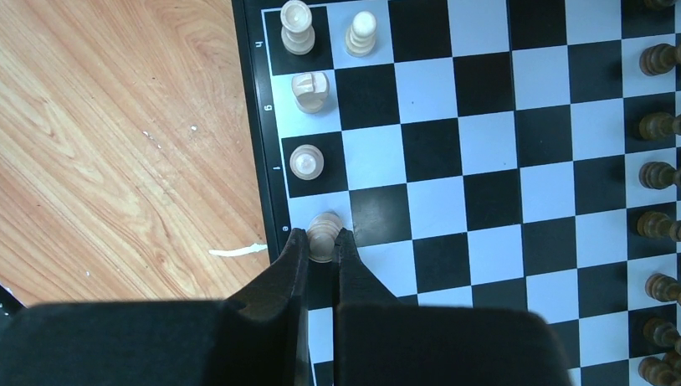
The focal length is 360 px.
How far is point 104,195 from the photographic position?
0.198 meters

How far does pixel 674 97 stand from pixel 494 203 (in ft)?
0.393

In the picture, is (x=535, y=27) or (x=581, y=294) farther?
(x=581, y=294)

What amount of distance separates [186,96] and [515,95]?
7.08 inches

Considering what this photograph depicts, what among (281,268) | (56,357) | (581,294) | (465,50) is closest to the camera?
(56,357)

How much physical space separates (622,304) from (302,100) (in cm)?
22.3

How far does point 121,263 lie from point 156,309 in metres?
0.202

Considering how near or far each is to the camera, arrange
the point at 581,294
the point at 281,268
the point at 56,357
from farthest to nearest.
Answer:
1. the point at 581,294
2. the point at 281,268
3. the point at 56,357

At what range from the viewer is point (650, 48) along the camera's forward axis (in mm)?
194

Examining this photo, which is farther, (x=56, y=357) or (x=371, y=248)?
(x=371, y=248)

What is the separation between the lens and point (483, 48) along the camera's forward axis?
0.624 feet

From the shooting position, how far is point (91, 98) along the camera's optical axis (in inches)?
7.55

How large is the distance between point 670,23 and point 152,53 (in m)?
0.284

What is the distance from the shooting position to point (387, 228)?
19.7 cm

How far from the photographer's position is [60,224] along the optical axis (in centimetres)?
19.7

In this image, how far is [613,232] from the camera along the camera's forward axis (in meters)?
0.208

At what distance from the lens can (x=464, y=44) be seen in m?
0.189

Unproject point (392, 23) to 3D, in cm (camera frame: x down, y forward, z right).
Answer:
(-8.7, 18.5, 2.7)

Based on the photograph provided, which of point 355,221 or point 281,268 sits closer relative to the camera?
point 281,268

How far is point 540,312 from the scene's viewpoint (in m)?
0.211

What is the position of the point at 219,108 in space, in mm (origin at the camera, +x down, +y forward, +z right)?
(-47, 198, -67)

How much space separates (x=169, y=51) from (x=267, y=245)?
0.117 m

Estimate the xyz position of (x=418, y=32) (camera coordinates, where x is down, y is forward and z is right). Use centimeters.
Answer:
(-8.4, 18.6, 4.1)
